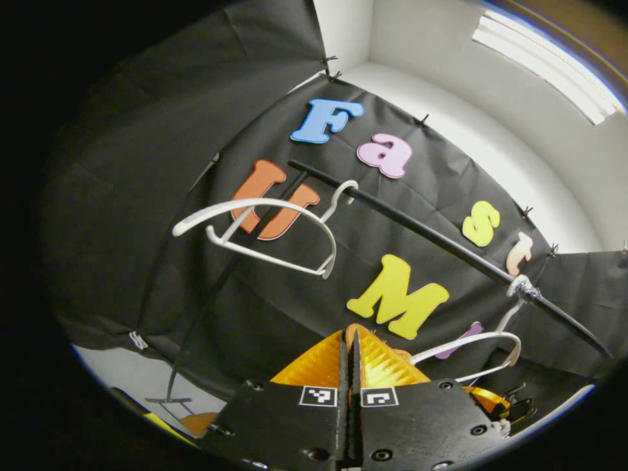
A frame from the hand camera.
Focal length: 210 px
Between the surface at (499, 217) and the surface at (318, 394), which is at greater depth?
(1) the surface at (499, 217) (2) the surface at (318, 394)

1

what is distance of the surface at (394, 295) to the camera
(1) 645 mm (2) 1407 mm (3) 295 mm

1

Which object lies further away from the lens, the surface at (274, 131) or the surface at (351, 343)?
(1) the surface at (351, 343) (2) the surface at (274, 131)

2

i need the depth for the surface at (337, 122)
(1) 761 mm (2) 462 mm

1

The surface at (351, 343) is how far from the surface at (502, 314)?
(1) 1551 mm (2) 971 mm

2

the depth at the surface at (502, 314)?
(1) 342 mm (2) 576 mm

2

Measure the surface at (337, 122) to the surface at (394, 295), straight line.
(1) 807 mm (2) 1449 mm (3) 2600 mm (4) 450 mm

1

